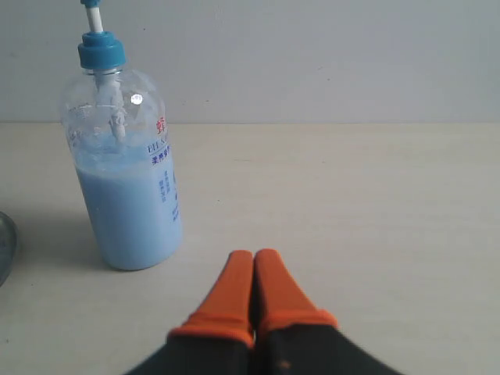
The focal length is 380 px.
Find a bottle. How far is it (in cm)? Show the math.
Location: (129, 187)
Edges: (69, 146), (164, 120)
Size in pixels = √((164 - 69)² + (146 - 120)²) = 98 px
Actual size ≈ 8.2 cm
Distance from the camera = focal length × actual size / size in pixels = 380 × 8.2 / 98 = 31.8 cm
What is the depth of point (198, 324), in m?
0.08
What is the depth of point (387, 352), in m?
0.30
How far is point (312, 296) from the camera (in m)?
0.35
